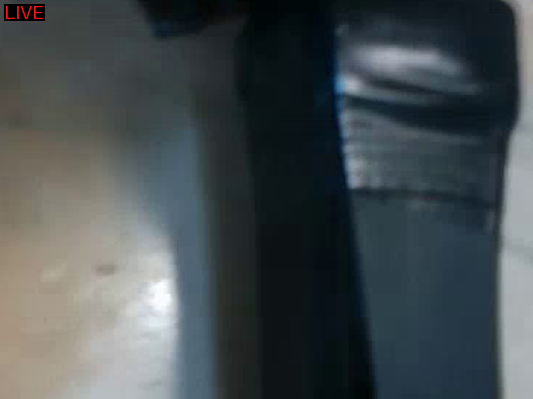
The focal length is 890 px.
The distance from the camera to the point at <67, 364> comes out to 9.7 centimetres.
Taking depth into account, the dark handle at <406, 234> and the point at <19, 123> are 4.7 centimetres apart.
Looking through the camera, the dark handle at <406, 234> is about 8.7 centimetres away.
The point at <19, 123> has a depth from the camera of 10.3 centimetres.
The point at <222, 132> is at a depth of 11.3 centimetres.
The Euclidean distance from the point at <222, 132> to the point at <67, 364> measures 3.5 centimetres.
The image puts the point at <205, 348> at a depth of 10.3 centimetres.
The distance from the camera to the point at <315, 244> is 8.8 centimetres.
